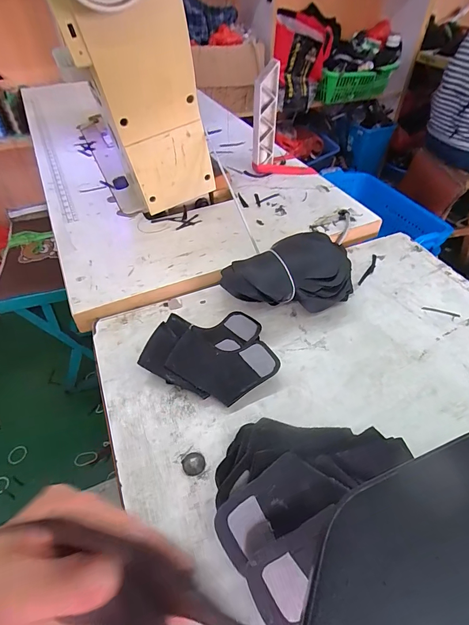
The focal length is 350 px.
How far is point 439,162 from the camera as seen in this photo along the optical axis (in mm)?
1575

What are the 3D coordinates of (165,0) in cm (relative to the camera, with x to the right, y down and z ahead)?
(-9.0, -40.7, 45.9)

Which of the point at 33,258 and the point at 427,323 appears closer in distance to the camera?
the point at 427,323

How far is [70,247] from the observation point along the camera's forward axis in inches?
23.48

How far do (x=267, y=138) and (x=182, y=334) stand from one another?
520 millimetres

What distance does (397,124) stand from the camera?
2150mm

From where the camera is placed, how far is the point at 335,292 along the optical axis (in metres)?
0.488

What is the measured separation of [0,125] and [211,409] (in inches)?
61.57

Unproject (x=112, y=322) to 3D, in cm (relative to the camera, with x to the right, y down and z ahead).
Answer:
(-17.6, 1.4, 50.6)

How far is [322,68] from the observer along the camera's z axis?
172.1cm

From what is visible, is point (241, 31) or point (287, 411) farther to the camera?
point (241, 31)

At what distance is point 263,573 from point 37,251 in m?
1.016

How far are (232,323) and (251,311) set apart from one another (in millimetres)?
45

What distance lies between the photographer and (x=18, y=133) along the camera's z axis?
138.5cm

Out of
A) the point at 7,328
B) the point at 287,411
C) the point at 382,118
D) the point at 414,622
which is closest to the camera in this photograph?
the point at 414,622

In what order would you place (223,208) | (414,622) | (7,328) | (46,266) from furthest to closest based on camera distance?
1. (7,328)
2. (46,266)
3. (223,208)
4. (414,622)

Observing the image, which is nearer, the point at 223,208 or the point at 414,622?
the point at 414,622

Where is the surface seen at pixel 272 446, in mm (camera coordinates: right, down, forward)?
(36, 126, 333)

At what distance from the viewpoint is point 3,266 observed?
98.7 cm

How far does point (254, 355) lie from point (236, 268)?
5.66 inches

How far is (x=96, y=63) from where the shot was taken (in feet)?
1.823

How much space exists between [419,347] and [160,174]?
0.488 metres

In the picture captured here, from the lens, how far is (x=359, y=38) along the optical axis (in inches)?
76.49
